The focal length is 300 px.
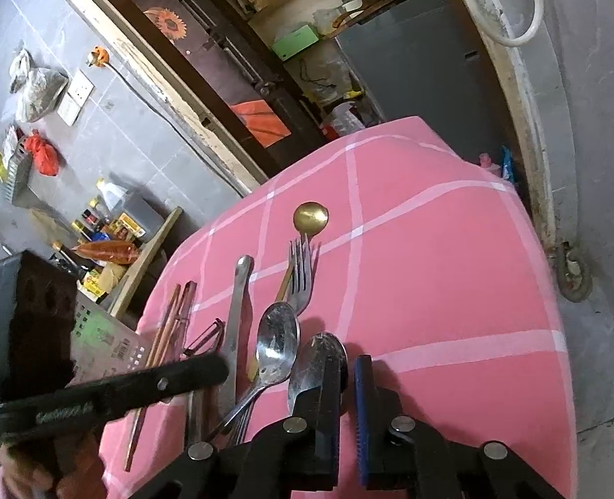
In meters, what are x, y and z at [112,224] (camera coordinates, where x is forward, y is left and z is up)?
(0.866, 0.656, 0.105)

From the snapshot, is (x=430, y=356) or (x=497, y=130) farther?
(x=497, y=130)

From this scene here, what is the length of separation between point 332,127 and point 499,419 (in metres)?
1.587

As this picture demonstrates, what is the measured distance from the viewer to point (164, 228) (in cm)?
78.6

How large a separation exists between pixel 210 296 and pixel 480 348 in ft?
0.875

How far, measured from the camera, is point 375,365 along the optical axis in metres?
0.118

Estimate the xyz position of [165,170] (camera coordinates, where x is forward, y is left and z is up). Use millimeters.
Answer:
(774, 402, 231)

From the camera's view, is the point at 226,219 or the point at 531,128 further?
the point at 531,128

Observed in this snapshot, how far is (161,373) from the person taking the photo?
0.445 ft

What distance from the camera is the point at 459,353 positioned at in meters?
0.100

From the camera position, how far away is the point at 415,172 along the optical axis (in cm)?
20.2

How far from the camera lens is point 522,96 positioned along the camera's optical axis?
50.1cm

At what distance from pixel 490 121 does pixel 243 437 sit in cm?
117.3

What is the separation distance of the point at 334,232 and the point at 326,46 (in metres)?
1.821

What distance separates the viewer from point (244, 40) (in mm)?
1215

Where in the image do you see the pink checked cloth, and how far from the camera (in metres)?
(438,271), 0.136 metres

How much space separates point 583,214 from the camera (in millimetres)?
593

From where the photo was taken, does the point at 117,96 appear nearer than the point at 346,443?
No
